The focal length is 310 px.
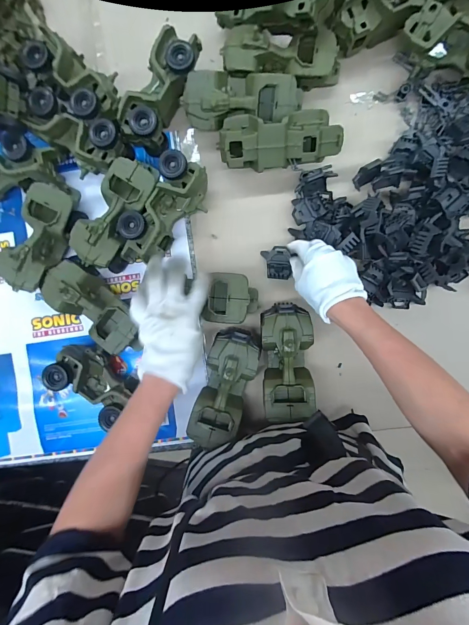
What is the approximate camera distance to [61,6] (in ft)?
1.84

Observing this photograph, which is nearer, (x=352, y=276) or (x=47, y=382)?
(x=352, y=276)

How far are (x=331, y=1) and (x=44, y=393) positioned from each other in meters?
0.78

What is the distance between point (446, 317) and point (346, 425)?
0.48m

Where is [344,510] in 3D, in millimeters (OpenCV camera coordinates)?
(85, 153, 240)

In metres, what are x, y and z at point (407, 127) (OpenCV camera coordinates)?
(0.290, -0.310, 0.522)

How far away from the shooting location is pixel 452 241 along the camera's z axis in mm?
471

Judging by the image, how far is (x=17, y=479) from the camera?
1005mm

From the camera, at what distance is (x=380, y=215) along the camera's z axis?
1.470ft

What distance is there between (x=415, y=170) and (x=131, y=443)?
1.860 feet

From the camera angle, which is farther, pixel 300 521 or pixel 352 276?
pixel 352 276

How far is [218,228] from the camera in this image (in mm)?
549

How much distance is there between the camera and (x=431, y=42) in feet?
1.49

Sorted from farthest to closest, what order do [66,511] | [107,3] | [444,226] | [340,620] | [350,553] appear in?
[107,3], [444,226], [66,511], [350,553], [340,620]

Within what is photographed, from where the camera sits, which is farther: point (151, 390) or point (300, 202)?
point (300, 202)

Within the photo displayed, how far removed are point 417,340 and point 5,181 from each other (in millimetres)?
975

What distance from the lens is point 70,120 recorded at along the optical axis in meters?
0.49

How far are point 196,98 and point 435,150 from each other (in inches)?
15.14

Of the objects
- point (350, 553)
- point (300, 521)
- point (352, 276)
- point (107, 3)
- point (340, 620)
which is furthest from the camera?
point (107, 3)

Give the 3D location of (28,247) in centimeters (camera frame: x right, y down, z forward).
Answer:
(-33.1, -10.4, 50.0)

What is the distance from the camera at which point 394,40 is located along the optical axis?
513 millimetres

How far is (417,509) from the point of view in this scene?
0.773 feet

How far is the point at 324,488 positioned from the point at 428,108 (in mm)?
593
